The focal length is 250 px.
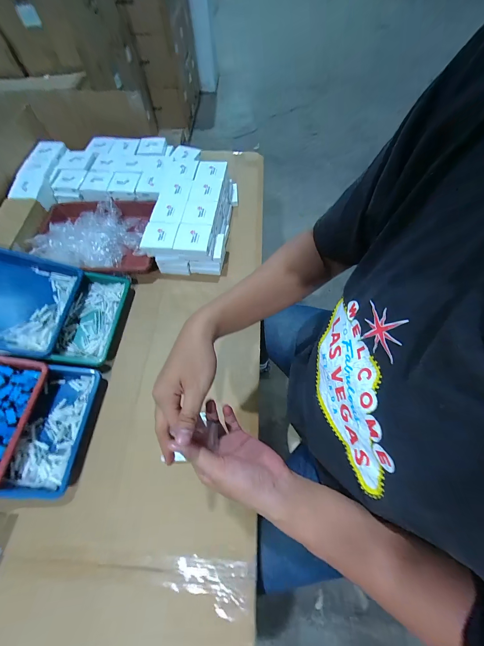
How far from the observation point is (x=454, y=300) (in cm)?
19.0

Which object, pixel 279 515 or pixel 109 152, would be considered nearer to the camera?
pixel 279 515

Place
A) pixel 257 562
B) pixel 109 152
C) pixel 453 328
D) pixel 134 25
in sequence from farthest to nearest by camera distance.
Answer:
1. pixel 134 25
2. pixel 109 152
3. pixel 257 562
4. pixel 453 328

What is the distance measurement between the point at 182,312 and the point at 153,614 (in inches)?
22.24

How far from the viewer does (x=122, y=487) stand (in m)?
0.50

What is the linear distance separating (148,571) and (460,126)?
2.295ft

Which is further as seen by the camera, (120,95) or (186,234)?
(120,95)

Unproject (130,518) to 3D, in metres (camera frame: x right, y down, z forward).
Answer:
(-0.208, 0.365, 0.472)

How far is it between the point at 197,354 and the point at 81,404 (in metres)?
0.39

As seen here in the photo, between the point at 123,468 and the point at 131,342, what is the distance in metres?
0.27

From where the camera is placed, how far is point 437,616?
0.24m

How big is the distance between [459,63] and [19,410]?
0.77 metres

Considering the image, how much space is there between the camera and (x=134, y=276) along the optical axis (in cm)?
69.3

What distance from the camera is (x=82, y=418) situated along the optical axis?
1.731ft

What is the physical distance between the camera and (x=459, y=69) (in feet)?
0.62

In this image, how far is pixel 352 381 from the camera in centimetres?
29.5

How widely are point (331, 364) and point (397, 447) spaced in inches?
4.99

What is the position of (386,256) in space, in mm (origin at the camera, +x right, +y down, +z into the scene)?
(152, -70, 268)

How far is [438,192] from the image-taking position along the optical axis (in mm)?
212

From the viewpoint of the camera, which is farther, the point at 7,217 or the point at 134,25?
the point at 134,25

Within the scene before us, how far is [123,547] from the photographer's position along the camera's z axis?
0.44 meters

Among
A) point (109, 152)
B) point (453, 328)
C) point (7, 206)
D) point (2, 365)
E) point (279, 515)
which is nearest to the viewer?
point (453, 328)

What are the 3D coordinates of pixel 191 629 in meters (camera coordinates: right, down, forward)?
(-0.080, 0.481, 0.398)
